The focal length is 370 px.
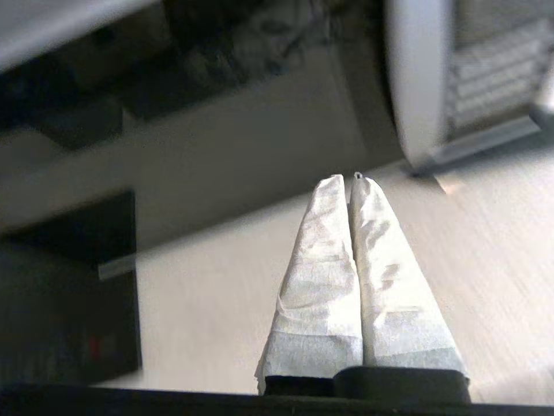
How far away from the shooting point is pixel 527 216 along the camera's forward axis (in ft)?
1.054

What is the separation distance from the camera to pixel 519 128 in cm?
33.6

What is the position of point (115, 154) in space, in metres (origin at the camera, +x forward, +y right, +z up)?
(0.272, -0.113, 0.038)

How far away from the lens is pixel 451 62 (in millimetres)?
241

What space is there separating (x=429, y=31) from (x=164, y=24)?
0.487ft

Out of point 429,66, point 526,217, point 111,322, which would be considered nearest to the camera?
point 429,66

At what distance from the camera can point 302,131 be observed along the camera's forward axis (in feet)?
0.920

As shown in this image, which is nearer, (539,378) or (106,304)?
(539,378)

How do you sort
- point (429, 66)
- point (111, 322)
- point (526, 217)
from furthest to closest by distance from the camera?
point (111, 322) > point (526, 217) > point (429, 66)

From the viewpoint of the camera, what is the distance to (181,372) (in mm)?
382

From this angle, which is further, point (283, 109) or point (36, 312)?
point (36, 312)

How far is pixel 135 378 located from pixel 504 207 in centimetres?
40.6

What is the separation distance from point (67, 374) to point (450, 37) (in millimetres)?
488

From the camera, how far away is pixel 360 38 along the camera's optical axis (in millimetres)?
218

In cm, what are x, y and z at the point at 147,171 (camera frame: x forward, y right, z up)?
(29.3, -9.8, 2.7)

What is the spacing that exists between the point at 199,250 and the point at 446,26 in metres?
0.322

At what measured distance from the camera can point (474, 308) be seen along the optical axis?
1.018 ft

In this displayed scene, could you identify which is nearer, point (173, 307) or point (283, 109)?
point (283, 109)

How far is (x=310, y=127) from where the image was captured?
0.921 ft

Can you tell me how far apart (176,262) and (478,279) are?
314 mm

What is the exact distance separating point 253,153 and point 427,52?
14.5 cm

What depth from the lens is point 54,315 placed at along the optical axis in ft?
1.514

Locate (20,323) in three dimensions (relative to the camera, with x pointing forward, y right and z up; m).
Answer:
(0.475, -0.310, -0.141)
